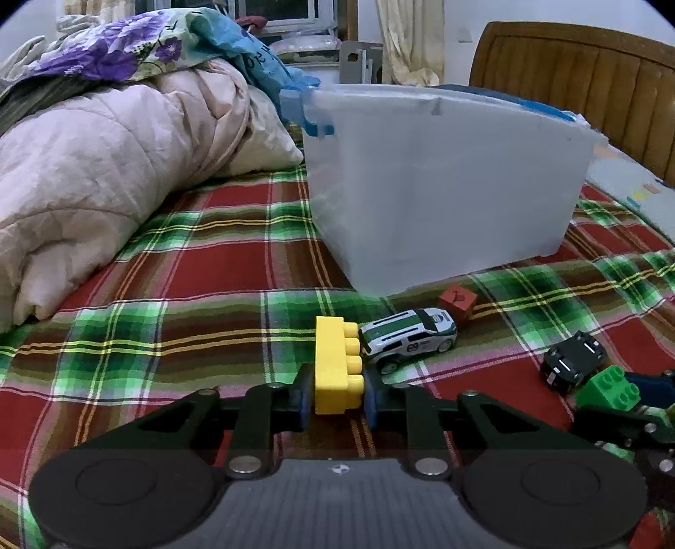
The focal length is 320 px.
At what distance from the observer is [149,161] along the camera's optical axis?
28.1cm

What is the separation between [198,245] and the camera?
278 mm

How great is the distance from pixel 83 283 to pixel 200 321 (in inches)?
6.49

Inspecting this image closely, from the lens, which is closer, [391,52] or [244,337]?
[244,337]

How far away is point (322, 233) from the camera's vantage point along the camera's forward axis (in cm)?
28.8

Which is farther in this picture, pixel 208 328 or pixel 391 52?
pixel 391 52

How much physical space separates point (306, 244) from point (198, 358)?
14.5 centimetres

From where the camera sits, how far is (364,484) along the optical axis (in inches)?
2.07

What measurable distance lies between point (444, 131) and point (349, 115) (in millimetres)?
53

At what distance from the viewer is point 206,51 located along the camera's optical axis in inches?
13.15

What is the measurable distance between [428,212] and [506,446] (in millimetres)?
157

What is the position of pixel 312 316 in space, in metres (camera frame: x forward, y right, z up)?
(0.208, -0.016, -0.011)

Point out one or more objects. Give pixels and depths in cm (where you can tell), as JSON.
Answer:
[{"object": "white-and-green toy car", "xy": [409, 344], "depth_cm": 17.0}, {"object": "yellow brick", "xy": [335, 365], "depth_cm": 14.2}, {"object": "pink quilt", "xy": [97, 169], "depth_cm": 22.2}, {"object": "small red cube", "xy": [456, 300], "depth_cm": 19.2}, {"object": "wooden headboard", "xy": [581, 80]}]

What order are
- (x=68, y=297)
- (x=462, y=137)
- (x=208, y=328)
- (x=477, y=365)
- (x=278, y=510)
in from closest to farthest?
(x=278, y=510)
(x=462, y=137)
(x=477, y=365)
(x=208, y=328)
(x=68, y=297)

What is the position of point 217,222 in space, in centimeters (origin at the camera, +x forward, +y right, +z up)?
(31.7, -13.0, 8.4)

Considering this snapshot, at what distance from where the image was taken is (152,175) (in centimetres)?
29.1

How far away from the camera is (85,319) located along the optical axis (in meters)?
0.20

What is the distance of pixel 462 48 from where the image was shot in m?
1.36
